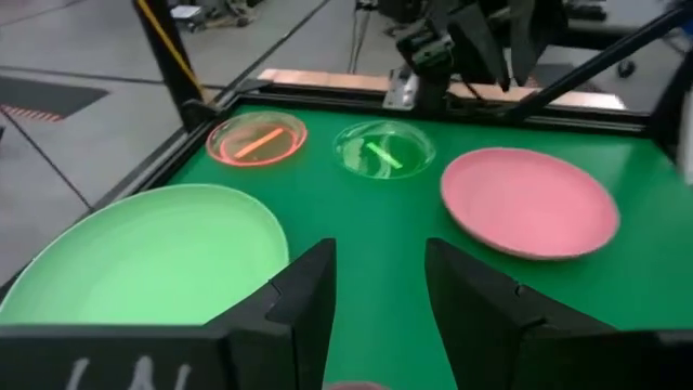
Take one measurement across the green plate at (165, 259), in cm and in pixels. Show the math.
Real size ≈ 24.3 cm
Edges: (39, 255), (287, 255)
Size in the image = 287 - 39 = 248 px
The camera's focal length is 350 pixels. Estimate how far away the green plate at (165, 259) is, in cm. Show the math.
Distance = focal length × real size / size in the image = 350 × 24.3 / 248 = 34.3 cm
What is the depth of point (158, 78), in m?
2.87
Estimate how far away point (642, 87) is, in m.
2.63
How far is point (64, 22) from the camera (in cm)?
400.4
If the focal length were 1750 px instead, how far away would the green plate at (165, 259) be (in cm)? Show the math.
Distance = focal length × real size / size in the image = 1750 × 24.3 / 248 = 171.5 cm
